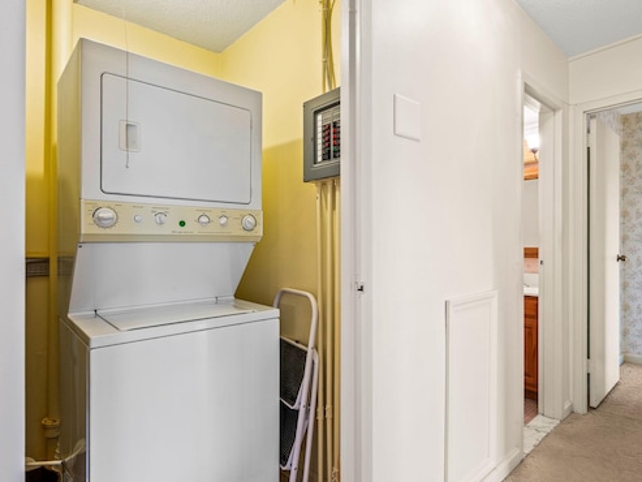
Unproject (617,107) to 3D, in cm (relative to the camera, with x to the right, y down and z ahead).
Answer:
(200, -90, 248)

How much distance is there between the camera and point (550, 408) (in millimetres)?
2515

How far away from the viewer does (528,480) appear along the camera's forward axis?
6.09 ft

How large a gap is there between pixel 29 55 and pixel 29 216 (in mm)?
864

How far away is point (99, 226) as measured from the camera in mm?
1518

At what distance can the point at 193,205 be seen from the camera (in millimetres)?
1748

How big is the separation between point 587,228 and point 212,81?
2.60m

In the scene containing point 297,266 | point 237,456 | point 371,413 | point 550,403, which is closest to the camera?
point 371,413

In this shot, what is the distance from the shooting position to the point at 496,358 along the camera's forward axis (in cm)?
183

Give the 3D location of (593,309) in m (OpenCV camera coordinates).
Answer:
(1.97, 0.49, 2.66)

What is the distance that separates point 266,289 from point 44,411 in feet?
4.13

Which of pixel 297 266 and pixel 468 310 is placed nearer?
pixel 468 310

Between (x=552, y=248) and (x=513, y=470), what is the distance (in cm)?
140

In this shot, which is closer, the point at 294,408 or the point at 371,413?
the point at 371,413

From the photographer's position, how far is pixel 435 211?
152 cm

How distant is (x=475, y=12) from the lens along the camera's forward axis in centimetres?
176

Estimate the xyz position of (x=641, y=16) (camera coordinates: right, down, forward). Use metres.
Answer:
(1.85, -1.30, 2.13)

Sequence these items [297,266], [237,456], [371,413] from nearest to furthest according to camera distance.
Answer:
[371,413] < [237,456] < [297,266]

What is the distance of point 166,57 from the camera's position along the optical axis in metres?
2.65

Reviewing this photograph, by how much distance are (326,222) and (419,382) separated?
33.2 inches

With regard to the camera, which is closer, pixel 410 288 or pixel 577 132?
pixel 410 288

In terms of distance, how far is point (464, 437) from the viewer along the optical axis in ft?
5.32

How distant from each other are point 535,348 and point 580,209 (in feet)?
3.49
